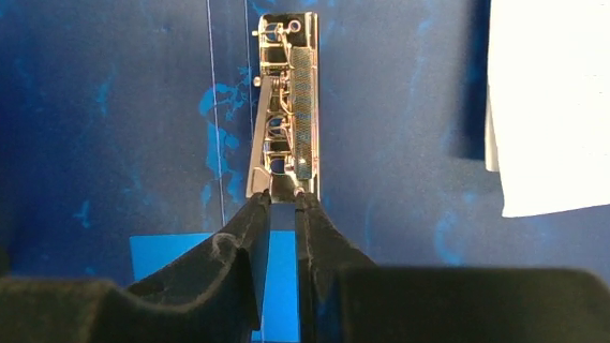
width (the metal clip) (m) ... 0.029
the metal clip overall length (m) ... 0.095
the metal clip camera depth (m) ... 0.231
